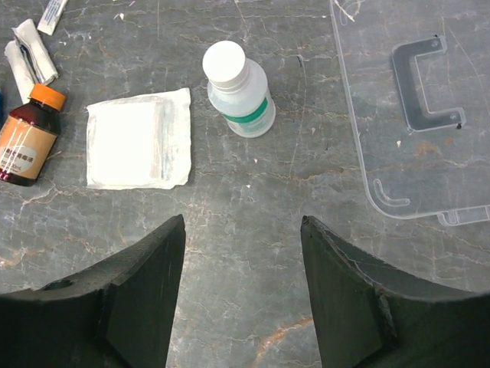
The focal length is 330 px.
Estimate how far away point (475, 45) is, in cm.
27.9
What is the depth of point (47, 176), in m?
0.34
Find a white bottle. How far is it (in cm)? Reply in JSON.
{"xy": [236, 88], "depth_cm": 22.3}
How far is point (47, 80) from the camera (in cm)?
35.3
